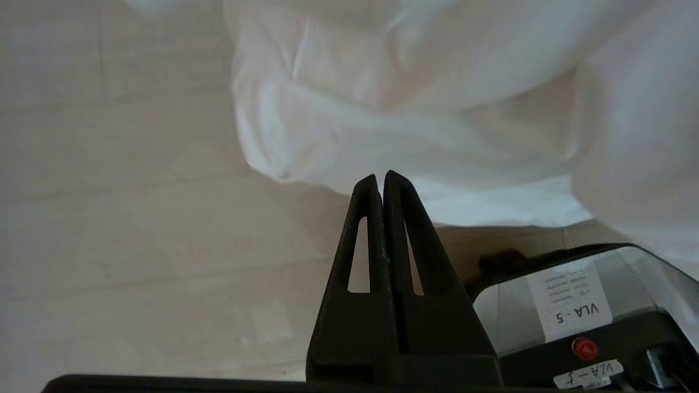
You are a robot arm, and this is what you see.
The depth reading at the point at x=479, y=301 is 500 mm.
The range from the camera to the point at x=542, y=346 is 496 mm.
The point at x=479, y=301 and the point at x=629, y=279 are 222 mm apart.
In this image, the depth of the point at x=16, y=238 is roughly 768 mm.
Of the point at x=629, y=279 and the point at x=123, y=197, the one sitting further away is the point at x=123, y=197.
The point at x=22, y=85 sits 774 mm from the camera.
